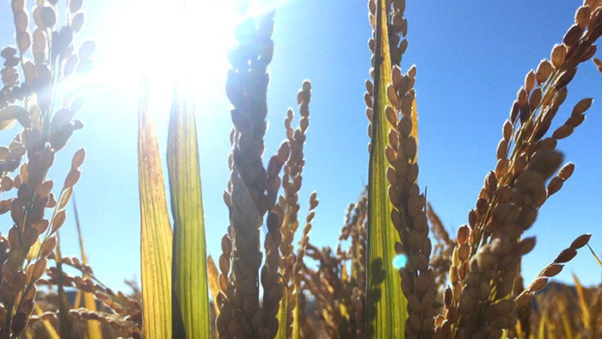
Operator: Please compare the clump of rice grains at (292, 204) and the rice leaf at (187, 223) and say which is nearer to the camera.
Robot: the rice leaf
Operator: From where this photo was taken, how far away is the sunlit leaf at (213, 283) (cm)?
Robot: I'd estimate 29 cm.
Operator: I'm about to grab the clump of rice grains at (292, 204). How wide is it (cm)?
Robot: Approximately 2 cm.
